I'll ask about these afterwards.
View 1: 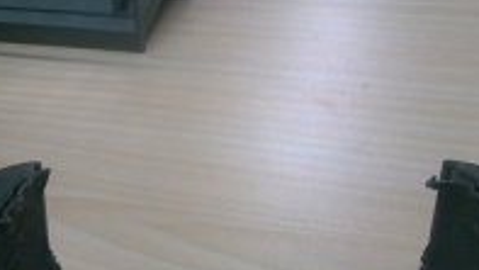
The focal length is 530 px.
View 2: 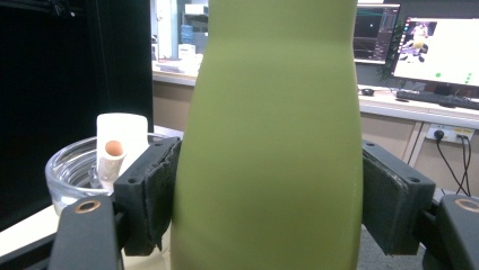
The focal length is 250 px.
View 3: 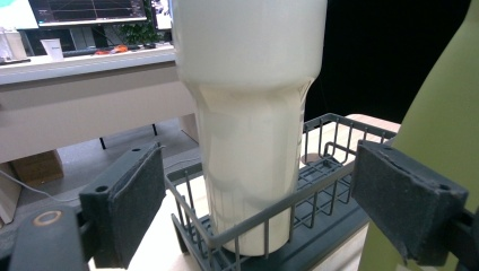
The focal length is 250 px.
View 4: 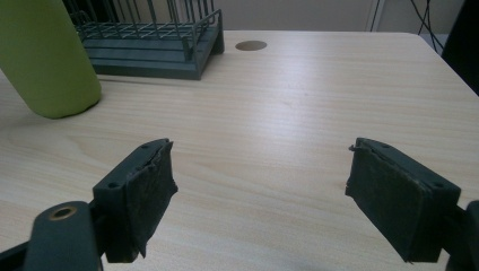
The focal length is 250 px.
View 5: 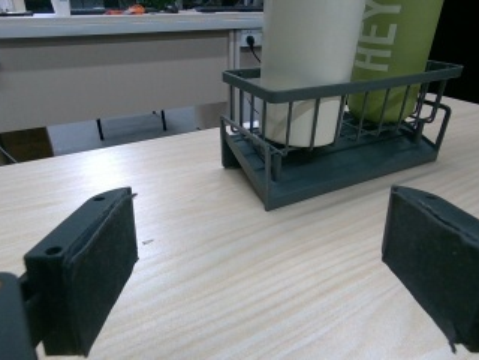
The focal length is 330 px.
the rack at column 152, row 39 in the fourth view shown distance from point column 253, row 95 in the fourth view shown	18 centimeters.
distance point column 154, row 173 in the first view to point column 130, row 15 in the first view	13 centimeters.
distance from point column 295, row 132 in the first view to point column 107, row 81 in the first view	11 centimeters.
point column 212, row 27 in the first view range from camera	34 centimeters.
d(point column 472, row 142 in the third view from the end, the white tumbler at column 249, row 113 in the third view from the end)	10 centimeters.
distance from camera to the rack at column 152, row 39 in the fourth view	34 centimeters.
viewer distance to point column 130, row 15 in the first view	31 centimeters.
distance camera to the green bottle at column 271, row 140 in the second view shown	6 centimeters.
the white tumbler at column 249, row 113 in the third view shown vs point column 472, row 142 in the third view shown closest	Point column 472, row 142 in the third view shown.
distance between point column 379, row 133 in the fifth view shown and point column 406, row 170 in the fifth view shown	5 centimeters.
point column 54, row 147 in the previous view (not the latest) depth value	21 centimeters.
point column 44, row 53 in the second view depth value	107 centimeters.
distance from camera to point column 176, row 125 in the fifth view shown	235 centimeters.
